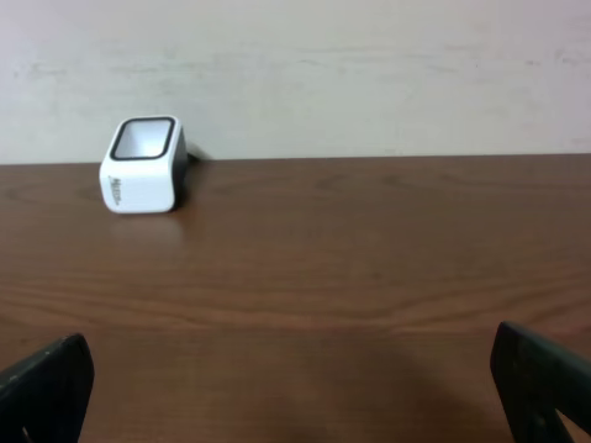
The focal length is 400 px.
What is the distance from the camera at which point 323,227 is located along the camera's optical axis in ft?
1.444

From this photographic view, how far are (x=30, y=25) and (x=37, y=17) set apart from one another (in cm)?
1.6

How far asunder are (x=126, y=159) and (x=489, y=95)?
47.6 cm

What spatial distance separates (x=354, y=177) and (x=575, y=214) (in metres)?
0.254

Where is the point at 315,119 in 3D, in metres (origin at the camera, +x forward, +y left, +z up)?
(0.573, -0.028, 0.146)

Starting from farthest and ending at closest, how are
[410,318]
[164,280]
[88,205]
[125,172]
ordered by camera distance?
[88,205] → [125,172] → [164,280] → [410,318]

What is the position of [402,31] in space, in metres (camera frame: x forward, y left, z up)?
(0.507, -0.135, 0.240)

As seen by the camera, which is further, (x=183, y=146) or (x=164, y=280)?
(x=183, y=146)

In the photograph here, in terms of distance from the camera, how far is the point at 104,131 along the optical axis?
1.964ft

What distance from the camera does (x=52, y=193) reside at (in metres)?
0.541

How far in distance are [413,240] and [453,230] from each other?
48 millimetres

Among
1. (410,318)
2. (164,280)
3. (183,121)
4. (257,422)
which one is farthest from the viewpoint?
(183,121)

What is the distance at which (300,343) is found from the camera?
30.5cm

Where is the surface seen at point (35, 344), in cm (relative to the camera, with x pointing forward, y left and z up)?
(31.1, 20.8, -9.9)

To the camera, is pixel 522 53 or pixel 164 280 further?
pixel 522 53

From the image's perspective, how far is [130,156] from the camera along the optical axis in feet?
1.563

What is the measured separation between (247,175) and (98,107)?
24.8cm

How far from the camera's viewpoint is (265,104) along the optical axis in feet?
1.852

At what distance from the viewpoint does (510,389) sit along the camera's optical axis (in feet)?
0.295

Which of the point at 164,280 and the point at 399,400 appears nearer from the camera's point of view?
the point at 399,400

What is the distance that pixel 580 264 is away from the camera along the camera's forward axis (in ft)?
1.218

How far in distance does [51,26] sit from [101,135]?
6.13 inches

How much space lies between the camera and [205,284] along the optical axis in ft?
1.207
